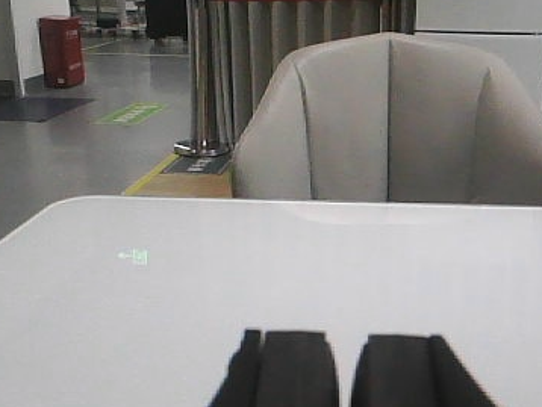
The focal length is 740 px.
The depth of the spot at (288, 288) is 645 millimetres.
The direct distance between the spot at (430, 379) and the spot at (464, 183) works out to 1018 millimetres.
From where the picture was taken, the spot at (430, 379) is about 102 millimetres away.
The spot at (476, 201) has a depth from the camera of 1074 millimetres.
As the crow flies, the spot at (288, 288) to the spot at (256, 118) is 455 millimetres.
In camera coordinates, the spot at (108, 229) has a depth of 770 millimetres.
